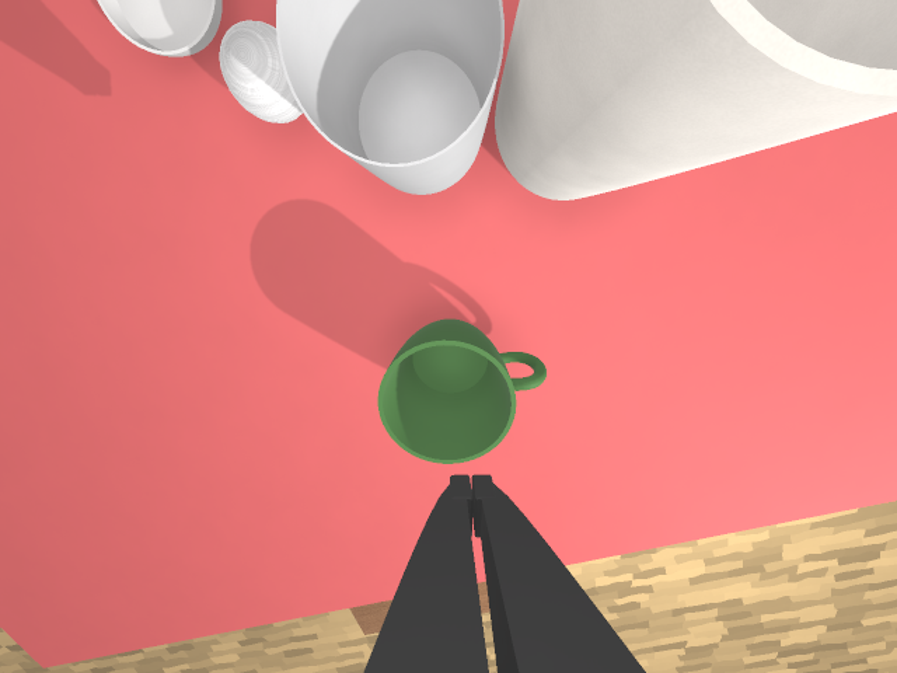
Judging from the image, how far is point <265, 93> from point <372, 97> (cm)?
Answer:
7.8 centimeters
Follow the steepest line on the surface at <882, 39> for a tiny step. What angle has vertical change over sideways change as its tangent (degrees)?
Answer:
90 deg
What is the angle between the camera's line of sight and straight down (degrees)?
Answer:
17 deg
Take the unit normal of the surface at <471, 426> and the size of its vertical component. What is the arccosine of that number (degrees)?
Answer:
87 deg
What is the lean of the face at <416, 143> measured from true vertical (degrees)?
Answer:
90 deg
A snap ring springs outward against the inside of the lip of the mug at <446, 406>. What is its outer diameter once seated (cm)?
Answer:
9.2 centimeters
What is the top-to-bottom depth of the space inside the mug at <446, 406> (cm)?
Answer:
9.3 centimeters
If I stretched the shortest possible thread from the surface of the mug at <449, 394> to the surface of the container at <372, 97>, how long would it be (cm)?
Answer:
10.2 centimeters
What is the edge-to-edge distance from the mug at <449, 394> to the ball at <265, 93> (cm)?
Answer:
18.6 centimeters
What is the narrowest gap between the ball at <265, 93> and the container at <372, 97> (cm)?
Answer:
2.8 centimeters
